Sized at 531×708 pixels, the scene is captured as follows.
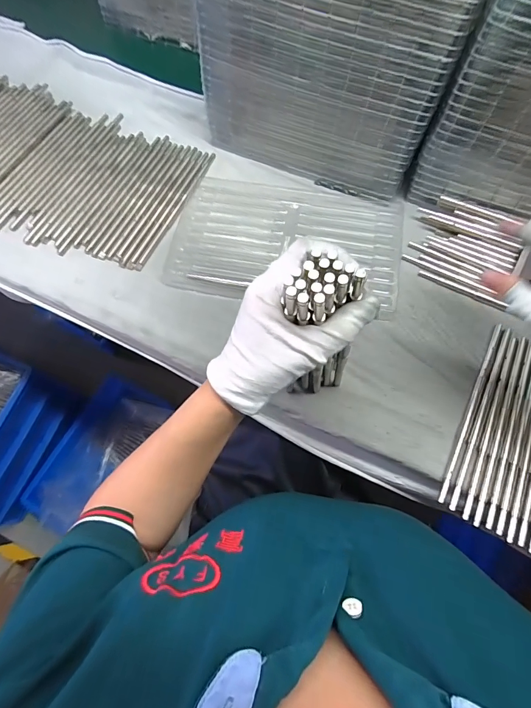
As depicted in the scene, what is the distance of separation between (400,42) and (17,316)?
4.651 ft

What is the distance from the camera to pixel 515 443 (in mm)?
372

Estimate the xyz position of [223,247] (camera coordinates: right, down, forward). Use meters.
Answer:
(-0.054, -0.138, 0.473)

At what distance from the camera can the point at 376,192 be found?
1.627 feet

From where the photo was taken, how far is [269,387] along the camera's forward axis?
0.24 meters

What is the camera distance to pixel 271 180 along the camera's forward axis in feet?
1.69

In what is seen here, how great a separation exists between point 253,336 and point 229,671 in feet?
0.54

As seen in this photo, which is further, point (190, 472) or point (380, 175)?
point (380, 175)

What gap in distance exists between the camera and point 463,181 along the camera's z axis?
442mm

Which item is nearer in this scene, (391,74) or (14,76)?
(391,74)

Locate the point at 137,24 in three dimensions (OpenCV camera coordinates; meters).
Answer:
(-0.215, -0.554, 0.618)

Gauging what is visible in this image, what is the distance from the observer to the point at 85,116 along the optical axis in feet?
1.82

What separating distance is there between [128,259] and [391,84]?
0.35m

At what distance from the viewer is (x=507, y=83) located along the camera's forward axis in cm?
34.3

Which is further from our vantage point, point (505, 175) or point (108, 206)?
point (108, 206)

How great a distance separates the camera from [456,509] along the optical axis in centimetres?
35.2

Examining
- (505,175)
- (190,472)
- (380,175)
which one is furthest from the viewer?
(380,175)

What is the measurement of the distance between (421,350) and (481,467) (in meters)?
0.13

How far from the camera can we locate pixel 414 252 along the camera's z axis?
1.534ft

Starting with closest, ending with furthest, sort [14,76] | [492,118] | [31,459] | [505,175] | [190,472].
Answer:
[190,472], [492,118], [505,175], [14,76], [31,459]

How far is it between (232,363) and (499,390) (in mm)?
311

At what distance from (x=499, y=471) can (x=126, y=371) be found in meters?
0.97

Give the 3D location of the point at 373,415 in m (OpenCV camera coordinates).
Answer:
(0.115, 0.066, 0.392)
